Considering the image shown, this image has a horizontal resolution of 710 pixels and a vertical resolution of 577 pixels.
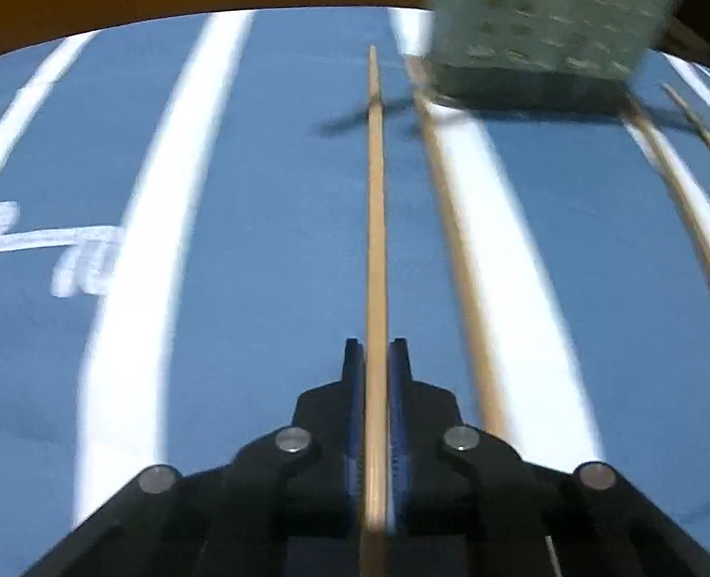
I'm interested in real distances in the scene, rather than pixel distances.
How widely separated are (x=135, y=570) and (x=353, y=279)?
0.116 metres

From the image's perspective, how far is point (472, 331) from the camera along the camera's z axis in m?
0.141

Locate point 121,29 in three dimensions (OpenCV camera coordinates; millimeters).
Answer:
(-185, -194, 262)

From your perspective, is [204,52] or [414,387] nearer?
[414,387]

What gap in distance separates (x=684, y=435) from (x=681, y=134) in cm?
21.2

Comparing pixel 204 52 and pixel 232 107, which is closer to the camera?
pixel 232 107

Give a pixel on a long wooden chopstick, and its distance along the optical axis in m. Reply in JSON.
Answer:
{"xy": [376, 223], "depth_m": 0.160}

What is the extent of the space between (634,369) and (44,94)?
0.355 meters

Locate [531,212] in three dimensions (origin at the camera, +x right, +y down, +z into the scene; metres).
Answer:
(0.075, -0.031, 0.174)

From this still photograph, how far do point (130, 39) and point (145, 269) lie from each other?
21.6cm

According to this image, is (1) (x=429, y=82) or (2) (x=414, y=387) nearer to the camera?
(2) (x=414, y=387)

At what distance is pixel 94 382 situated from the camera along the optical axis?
12.5cm

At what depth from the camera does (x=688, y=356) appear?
0.136 metres

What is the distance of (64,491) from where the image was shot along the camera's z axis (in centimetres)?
10.4

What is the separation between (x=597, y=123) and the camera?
0.216m

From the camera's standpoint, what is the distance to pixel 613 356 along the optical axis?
13.7cm

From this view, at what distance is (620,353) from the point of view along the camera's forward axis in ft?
0.451

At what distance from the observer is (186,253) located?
155mm
